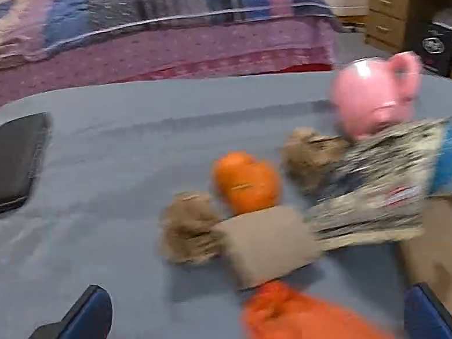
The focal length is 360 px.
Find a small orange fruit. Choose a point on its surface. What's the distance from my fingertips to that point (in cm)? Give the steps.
Where the fingertips would meet: at (254, 282), depth ≈ 13.1 cm
Small orange fruit: at (245, 182), depth ≈ 26.1 cm
Forward = object depth - fingertip depth = 26.1 - 13.1 = 13.0 cm
Right of the fingertips ≈ -0.6 cm
Down from the fingertips ≈ -3.9 cm
Straight-line distance = sqrt(forward^2 + right^2 + down^2) = sqrt(13.0^2 + (-0.6)^2 + (-3.9)^2) = 13.6 cm
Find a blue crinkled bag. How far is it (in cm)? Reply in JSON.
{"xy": [447, 165], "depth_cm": 25.2}
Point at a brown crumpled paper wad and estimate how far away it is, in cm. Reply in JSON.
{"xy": [189, 229], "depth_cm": 22.0}
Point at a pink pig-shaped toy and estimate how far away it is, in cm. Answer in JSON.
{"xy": [375, 95], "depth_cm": 30.7}
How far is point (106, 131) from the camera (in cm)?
35.7
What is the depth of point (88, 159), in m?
0.324
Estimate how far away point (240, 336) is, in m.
0.193
